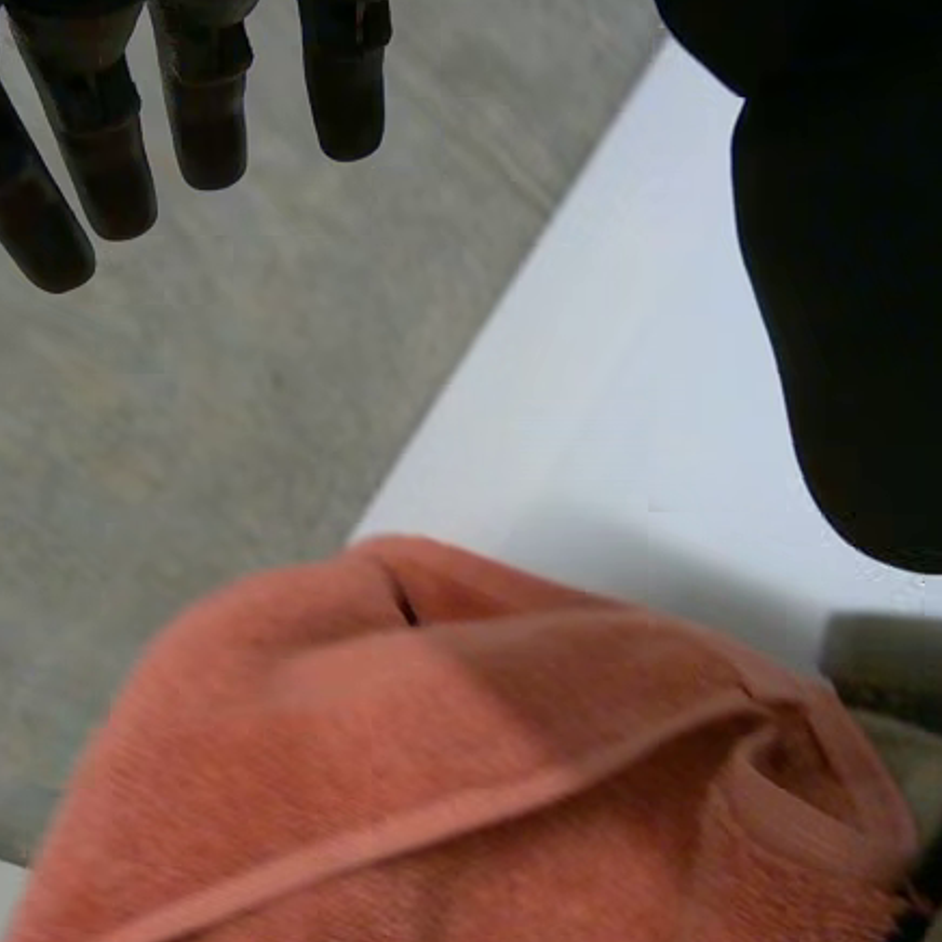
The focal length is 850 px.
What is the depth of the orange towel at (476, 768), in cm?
20.5
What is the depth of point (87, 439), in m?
0.518
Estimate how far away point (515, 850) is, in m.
0.196
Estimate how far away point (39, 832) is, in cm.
56.6
